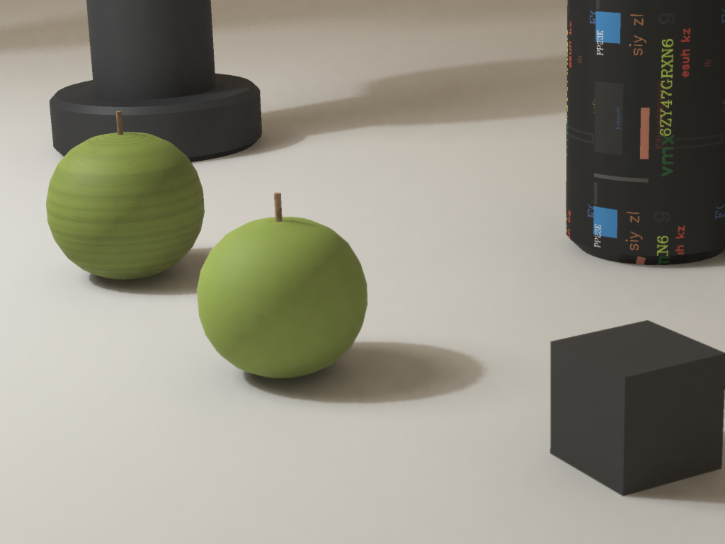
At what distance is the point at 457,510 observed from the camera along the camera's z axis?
45.2 cm

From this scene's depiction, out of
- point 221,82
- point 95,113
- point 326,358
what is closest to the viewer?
point 326,358

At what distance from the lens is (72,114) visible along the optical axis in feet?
2.993

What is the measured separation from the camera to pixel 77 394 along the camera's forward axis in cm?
55.3

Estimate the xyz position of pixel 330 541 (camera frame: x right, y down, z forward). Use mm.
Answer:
(-9, 76, 435)

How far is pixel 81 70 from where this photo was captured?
1257 mm

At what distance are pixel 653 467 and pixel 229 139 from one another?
20.04 inches

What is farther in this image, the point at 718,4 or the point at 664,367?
the point at 718,4

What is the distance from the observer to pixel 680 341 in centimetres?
47.5

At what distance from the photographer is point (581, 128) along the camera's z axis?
26.81 inches

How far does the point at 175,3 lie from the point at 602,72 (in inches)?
13.10

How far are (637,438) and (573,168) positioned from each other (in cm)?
25.6

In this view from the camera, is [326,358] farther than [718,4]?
No

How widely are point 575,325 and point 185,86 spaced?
0.392m

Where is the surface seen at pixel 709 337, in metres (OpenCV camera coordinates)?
(0.132, 0.025, 0.589)

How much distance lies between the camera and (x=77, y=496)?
1.540 feet

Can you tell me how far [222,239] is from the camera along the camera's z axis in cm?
55.4
